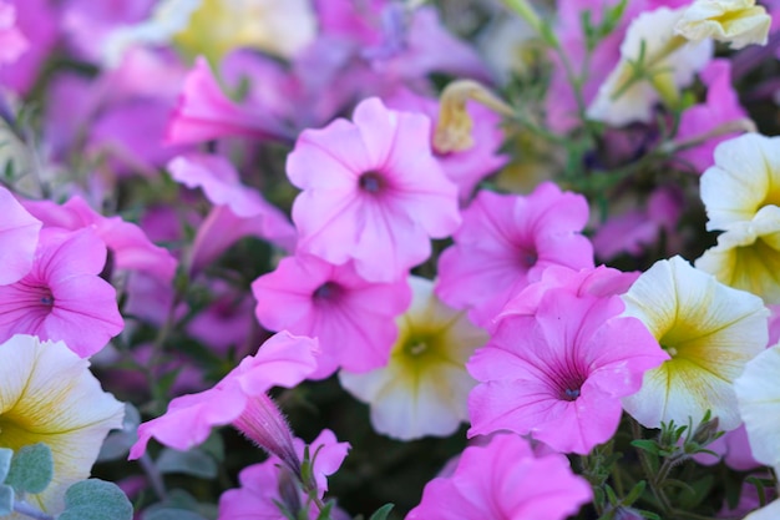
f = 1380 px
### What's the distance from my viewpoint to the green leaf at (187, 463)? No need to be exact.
57 cm

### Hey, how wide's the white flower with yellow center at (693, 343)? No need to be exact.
5 cm

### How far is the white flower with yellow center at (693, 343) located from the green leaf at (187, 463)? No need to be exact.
21 cm

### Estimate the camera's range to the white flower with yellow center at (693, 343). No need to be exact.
50 cm

